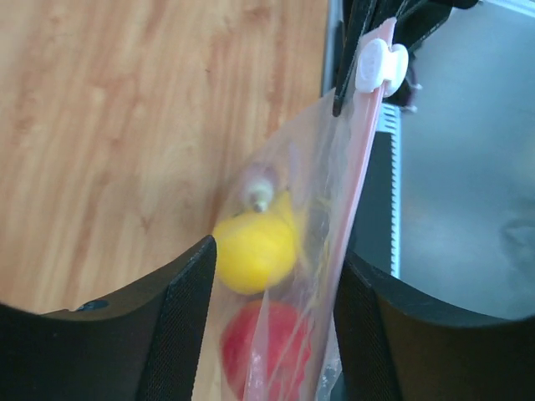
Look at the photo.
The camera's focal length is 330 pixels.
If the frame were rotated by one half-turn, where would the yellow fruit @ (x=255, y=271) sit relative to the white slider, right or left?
right

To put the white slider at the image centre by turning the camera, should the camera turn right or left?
right

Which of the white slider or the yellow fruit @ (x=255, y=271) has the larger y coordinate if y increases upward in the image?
the white slider

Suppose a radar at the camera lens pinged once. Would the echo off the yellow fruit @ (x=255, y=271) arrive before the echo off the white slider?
no

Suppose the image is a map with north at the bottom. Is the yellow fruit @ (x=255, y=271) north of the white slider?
yes

